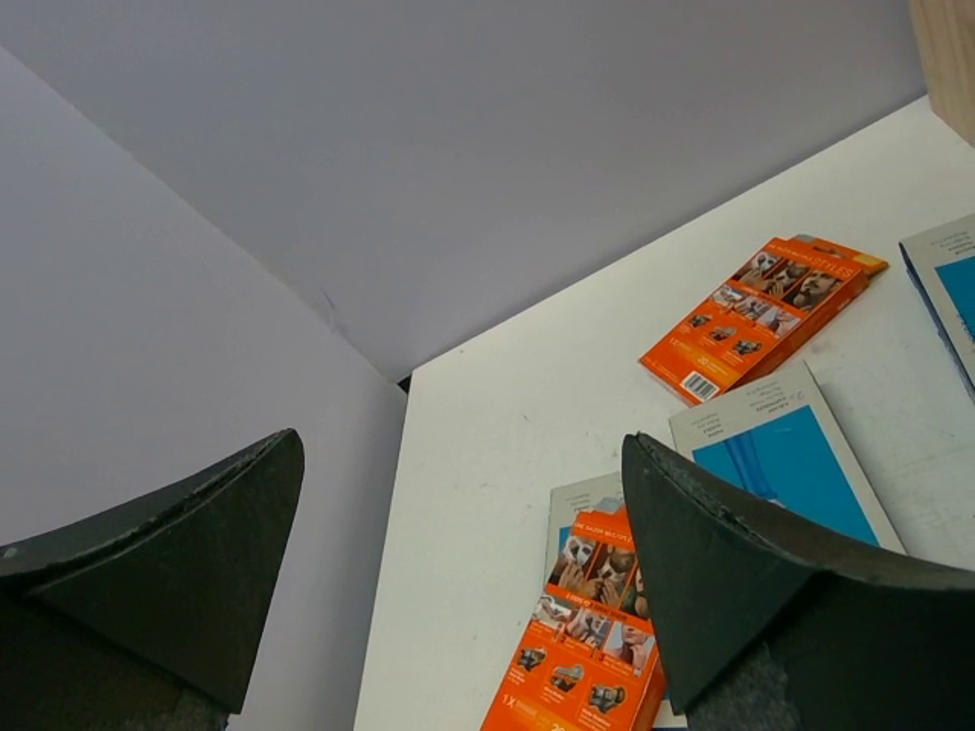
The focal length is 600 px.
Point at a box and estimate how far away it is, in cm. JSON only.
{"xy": [939, 255], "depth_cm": 43.5}
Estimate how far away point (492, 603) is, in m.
0.530
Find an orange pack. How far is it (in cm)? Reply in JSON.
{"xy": [797, 282], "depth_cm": 50.8}
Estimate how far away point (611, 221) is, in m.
0.707
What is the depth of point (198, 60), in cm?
59.0
